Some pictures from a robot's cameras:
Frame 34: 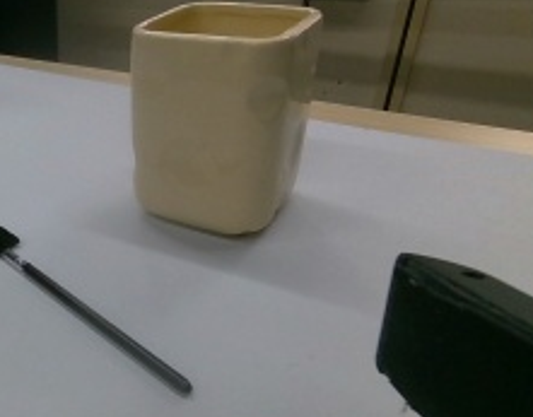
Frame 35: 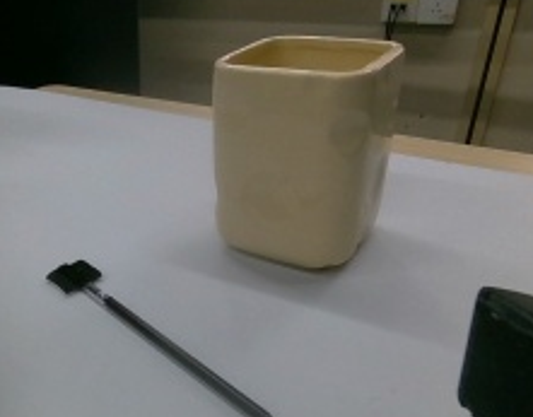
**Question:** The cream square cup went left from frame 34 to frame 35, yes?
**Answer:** no

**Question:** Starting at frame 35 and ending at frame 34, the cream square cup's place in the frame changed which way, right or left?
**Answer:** left

